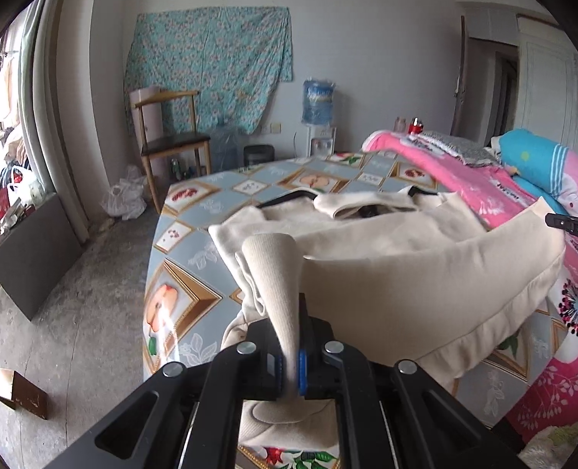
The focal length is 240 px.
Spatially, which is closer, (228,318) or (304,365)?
(304,365)

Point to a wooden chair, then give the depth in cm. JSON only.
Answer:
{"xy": [170, 141], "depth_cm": 117.4}

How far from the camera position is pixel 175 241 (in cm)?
34.8

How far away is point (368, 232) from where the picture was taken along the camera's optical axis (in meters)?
0.347

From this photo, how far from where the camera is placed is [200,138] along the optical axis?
3.899 feet

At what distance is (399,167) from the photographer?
613 mm

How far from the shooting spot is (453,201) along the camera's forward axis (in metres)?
0.435

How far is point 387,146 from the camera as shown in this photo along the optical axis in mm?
812

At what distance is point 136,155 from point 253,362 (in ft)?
6.321

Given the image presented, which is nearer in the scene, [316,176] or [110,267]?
[316,176]

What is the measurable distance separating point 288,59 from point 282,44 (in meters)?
0.147

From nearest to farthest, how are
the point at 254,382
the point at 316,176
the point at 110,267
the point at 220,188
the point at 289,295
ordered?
the point at 254,382 → the point at 289,295 → the point at 220,188 → the point at 316,176 → the point at 110,267

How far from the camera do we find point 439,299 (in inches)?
5.80

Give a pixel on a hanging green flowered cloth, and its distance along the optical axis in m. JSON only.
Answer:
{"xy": [208, 57], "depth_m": 1.360}

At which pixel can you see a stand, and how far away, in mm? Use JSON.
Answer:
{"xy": [318, 107], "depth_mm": 1665}

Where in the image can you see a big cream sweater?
(418,279)

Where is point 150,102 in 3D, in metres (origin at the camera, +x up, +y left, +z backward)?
(0.841, 0.855, -1.118)

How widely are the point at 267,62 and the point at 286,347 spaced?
2026mm

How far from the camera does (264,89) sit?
163.4 centimetres

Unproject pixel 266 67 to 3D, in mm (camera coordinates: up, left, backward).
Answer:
(1342, 167, -1541)

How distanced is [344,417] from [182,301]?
251 millimetres
